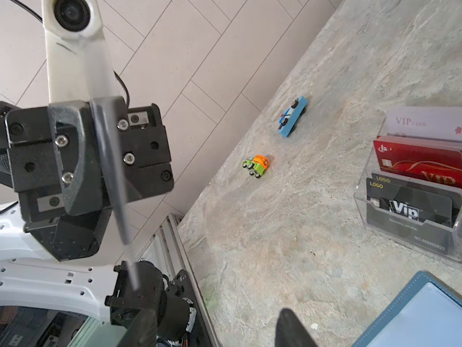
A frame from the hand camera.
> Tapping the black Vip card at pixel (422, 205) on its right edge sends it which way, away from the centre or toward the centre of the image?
toward the centre
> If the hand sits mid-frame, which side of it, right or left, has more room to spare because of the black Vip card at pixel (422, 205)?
left
